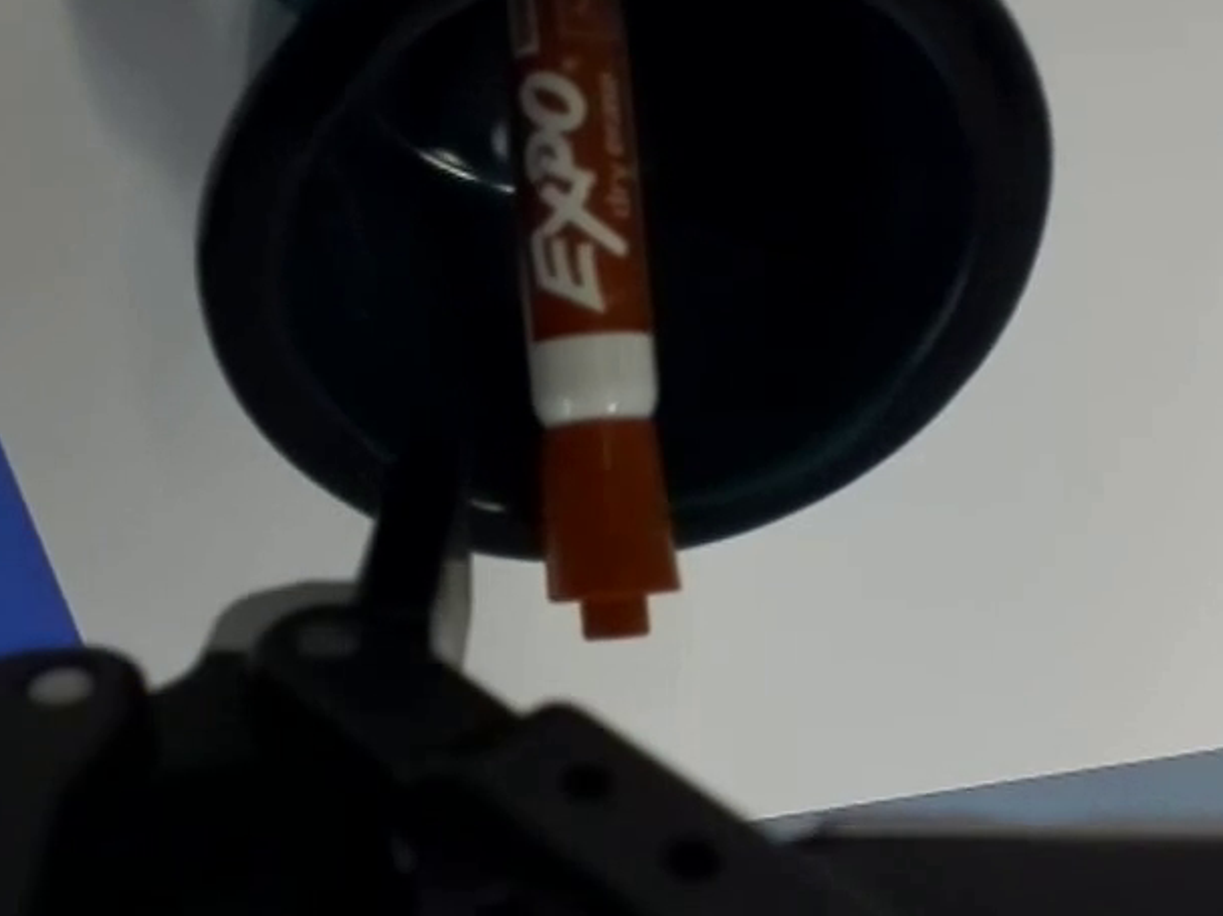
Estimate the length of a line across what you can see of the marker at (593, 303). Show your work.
Actual span ≈ 1.6 cm
Edge pixels: (525, 310), (649, 298)
Span in the image = √((649 − 525)² + (310 − 298)²) = 125 px
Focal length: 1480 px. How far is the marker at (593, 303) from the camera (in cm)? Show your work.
Distance from the camera = focal length × actual span / span in the image = 1480 × 1.6 / 125 = 18.9 cm
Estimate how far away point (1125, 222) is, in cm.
30.5
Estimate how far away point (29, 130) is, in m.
0.26
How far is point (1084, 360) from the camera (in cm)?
32.8
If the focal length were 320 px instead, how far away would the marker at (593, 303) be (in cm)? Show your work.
Distance from the camera = focal length × actual span / span in the image = 320 × 1.6 / 125 = 4.1 cm
